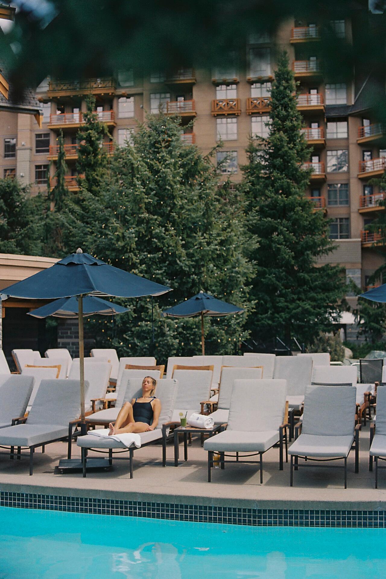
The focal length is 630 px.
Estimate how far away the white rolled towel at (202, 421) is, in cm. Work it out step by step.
Opposite edges: (187, 418), (214, 423)
Real size: about 32.7 cm
Apparent size = sqrt((214 - 187)^2 + (423 - 418)^2) = 27 px
Depth = focal length * real size / apparent size = 630 * 32.7 / 27 = 763.0 cm
